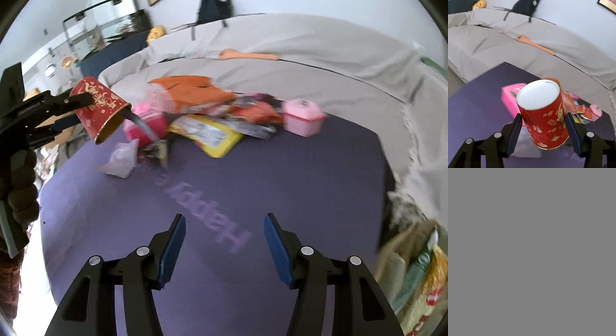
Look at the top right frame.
Tell me if the red paper cup located at x=545, y=122 is wider than 1 in. Yes.
What's the depth of the red paper cup located at x=545, y=122 in this frame in inches? 4.1 in.
Which one is less deep in the scene, the wooden spoon located at x=534, y=43 or the purple table mat located at x=461, y=118? The purple table mat.
